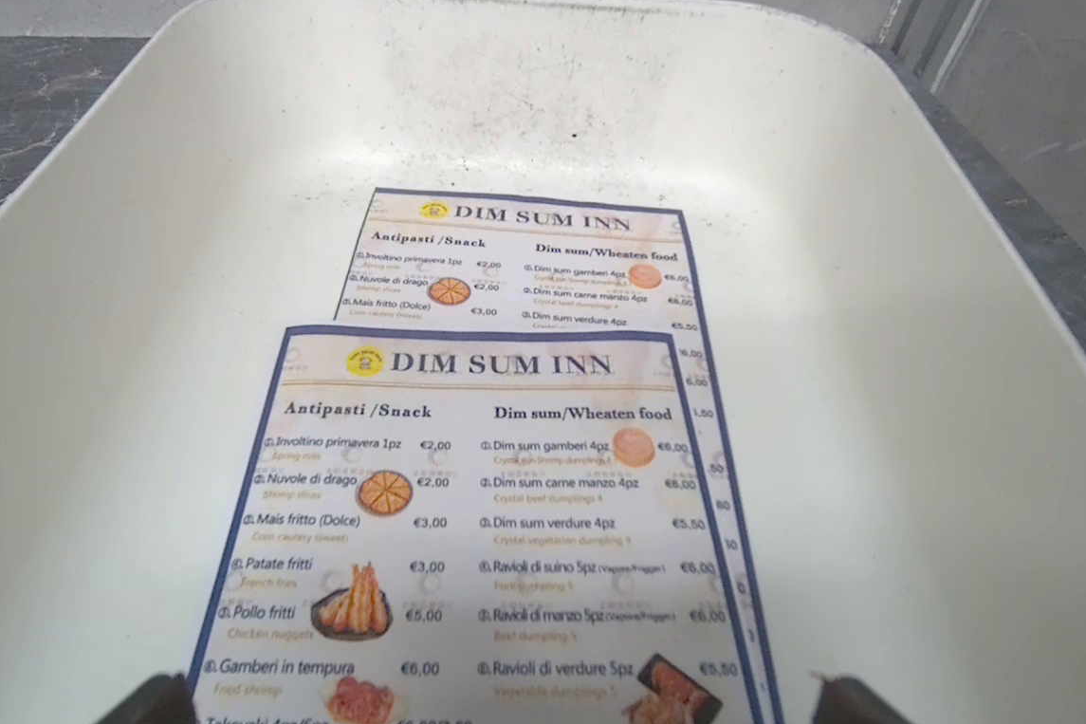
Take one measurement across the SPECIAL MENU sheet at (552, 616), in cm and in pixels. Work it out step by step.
Actual size ≈ 14.0 cm
Endpoints: (207, 616), (739, 616)
Apparent size = 739 - 207 = 532 px
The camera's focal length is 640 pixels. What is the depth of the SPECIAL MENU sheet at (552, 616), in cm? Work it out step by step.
Depth = focal length × actual size / apparent size = 640 × 14.0 / 532 = 16.8 cm
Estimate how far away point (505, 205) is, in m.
0.28
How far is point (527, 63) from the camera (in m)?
0.27
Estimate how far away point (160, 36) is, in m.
0.21
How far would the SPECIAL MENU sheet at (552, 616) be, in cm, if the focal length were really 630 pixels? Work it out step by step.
Depth = focal length × actual size / apparent size = 630 × 14.0 / 532 = 16.6 cm
